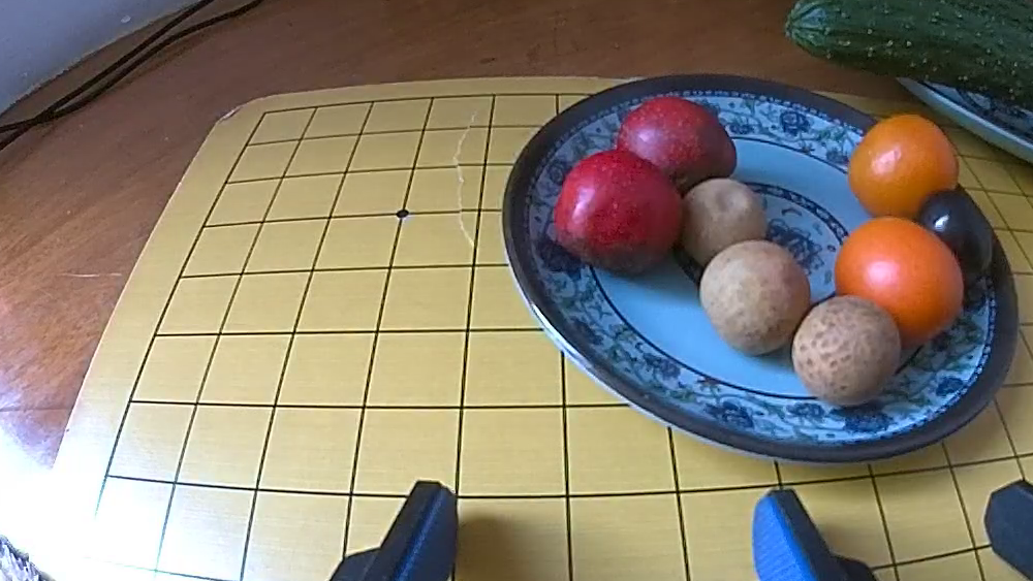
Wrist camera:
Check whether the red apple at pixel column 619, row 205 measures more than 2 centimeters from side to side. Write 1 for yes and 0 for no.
1
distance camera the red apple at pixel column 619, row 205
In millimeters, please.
~143 millimeters
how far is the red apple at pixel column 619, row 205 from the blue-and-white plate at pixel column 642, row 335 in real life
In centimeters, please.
~3.1 centimeters
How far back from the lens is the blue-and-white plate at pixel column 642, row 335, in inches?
~5.9 inches
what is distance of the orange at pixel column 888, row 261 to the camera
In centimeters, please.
~13.7 centimeters
